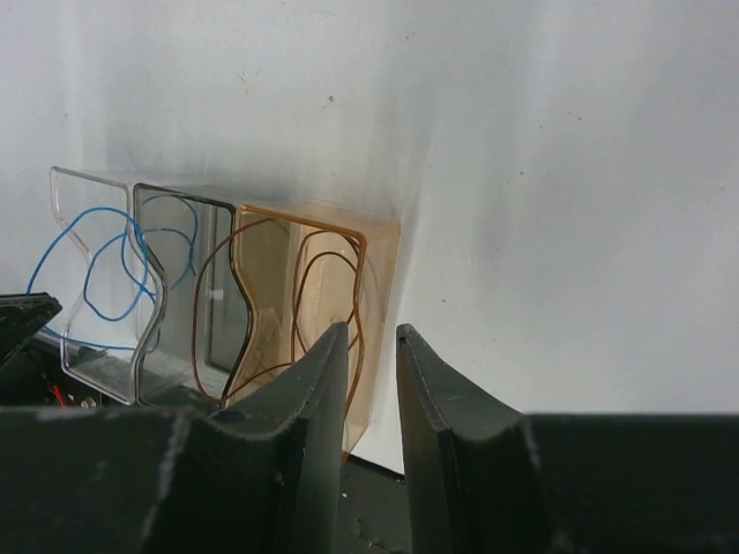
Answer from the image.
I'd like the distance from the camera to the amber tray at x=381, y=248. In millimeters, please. around 291 mm
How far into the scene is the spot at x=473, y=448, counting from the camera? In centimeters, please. around 4.2 cm
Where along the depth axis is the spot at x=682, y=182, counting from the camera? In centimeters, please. around 22.3 cm
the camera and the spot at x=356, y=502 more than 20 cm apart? yes
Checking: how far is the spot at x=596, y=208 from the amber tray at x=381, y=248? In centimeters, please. around 12.6 cm
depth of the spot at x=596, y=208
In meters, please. around 0.241 m
